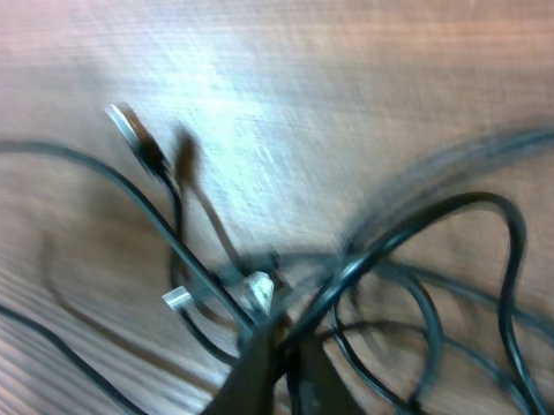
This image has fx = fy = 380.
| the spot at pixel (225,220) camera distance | 16cm. |
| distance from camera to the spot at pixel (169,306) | 17cm. |
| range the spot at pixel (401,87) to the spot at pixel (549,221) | 6cm. |
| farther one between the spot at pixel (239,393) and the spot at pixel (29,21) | The spot at pixel (29,21). |
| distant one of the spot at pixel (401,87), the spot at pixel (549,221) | The spot at pixel (401,87). |
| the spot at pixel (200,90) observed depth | 17cm. |
